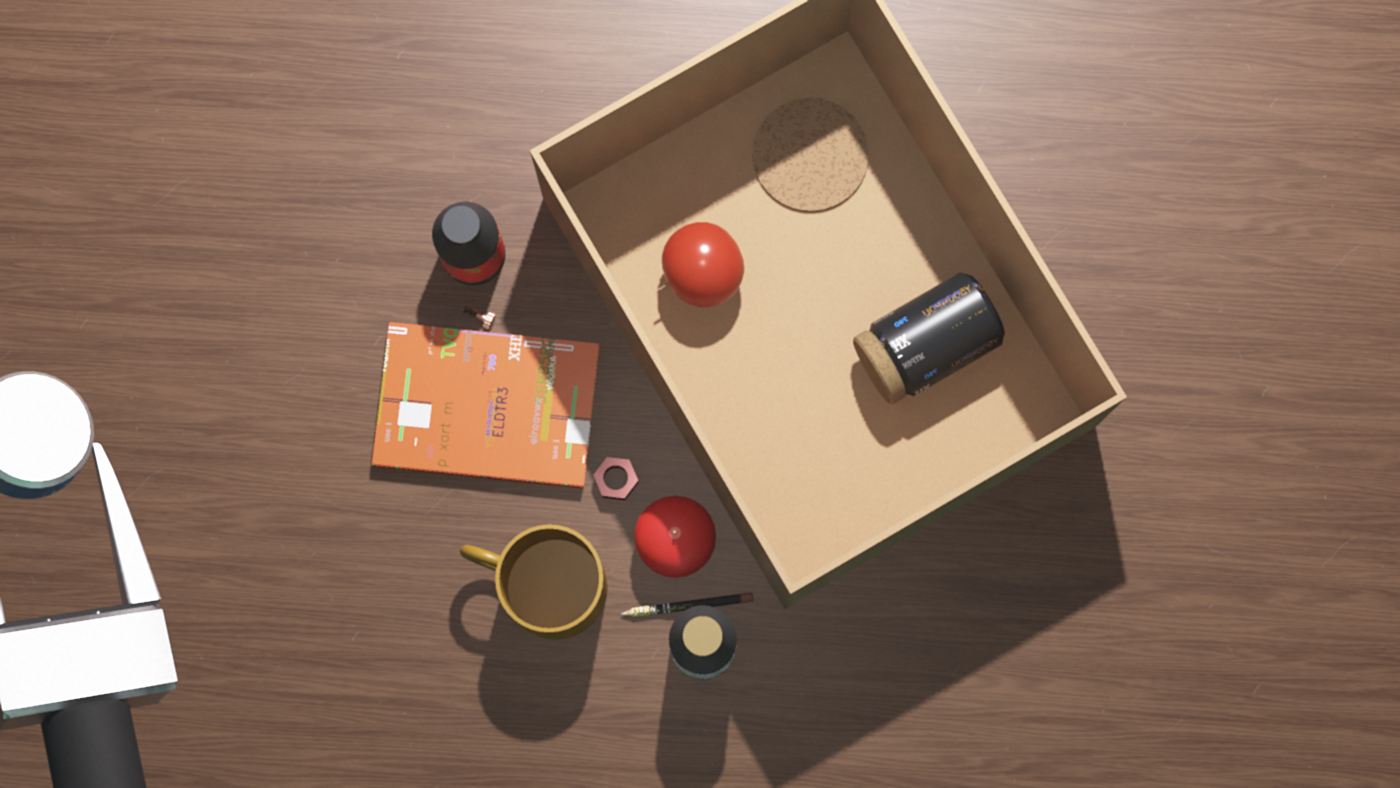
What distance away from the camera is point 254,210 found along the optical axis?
2.292 metres

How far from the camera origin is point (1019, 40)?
2.311m

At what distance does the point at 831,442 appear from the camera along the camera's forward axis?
2.258 metres

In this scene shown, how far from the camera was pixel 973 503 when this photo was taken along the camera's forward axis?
225.3 cm

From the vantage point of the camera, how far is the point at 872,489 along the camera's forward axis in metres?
2.252

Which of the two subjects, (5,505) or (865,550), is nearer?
(865,550)

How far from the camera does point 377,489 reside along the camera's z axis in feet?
7.403

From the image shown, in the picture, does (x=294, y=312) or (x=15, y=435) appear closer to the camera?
(x=15, y=435)

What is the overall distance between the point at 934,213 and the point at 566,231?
1.019ft

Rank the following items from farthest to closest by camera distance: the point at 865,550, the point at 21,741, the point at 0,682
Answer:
the point at 21,741, the point at 865,550, the point at 0,682

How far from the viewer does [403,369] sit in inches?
88.76

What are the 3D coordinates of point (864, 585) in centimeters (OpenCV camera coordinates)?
(13.5, 15.8, 224.3)

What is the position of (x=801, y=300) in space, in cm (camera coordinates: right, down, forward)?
(8.5, -7.8, 227.6)

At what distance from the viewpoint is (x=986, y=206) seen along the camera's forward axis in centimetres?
217.0

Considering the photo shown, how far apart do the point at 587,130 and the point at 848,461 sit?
1.168ft

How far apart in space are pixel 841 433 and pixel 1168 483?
0.274 metres

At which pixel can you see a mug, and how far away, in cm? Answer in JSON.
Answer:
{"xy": [547, 580], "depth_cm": 224.1}

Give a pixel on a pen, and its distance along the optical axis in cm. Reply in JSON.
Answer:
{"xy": [689, 604], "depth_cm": 223.4}

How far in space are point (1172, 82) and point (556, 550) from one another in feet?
2.141
